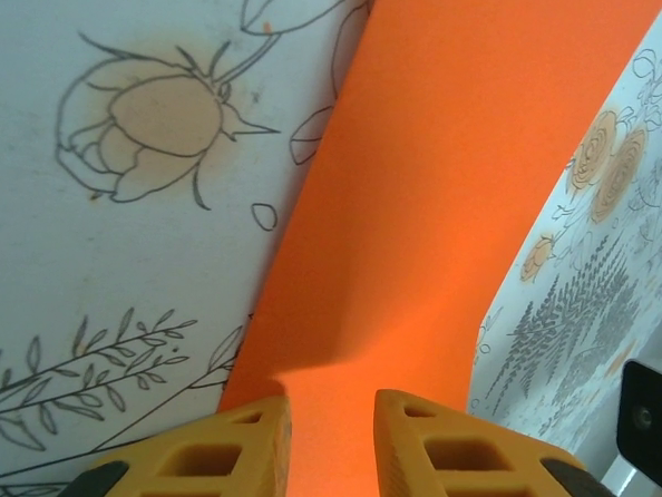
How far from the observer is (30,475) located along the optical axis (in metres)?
0.061

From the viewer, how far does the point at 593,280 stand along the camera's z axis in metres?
0.225

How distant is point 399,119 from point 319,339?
0.046 meters

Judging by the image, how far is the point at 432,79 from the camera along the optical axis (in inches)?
3.08

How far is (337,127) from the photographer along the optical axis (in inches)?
2.73

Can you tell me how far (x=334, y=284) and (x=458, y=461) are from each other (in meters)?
0.037

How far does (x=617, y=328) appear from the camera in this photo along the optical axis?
34.5cm

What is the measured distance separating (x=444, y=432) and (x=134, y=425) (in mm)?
50

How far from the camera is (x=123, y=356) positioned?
62 mm

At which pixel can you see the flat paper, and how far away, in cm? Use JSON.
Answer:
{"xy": [450, 183], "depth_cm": 9.7}

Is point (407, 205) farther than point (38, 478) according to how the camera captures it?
Yes

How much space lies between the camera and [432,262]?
0.107m

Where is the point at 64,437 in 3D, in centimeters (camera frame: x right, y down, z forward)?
(-3.8, 2.7, 6.2)

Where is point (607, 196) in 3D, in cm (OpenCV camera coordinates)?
(11.2, -2.1, 17.8)

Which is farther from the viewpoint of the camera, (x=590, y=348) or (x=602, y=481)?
(x=602, y=481)

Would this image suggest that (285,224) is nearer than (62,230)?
No

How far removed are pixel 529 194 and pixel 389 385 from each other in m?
0.068

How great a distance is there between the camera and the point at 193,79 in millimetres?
52
